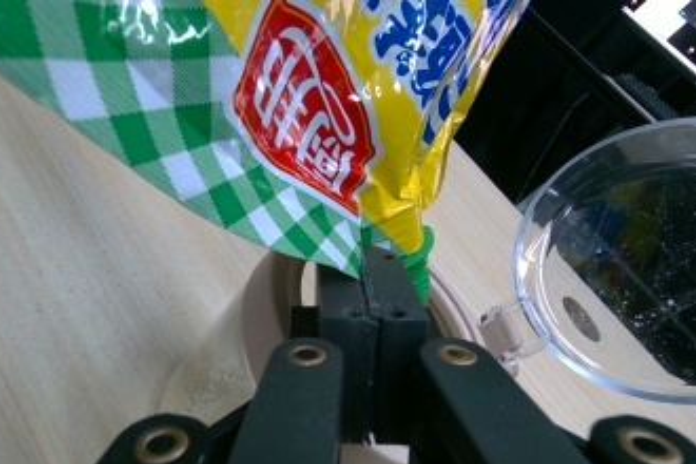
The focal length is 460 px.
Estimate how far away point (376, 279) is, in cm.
9.4
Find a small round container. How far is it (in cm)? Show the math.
Pixel: (638, 254)
Endpoints: (638, 129), (638, 395)
Span in pixels = 395 - 129 = 266 px
Physical span ~ 7.8 cm
Distance from the camera = focal length * physical span / span in pixels = 460 * 7.8 / 266 = 13.5 cm
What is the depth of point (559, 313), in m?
0.145
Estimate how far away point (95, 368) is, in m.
0.171
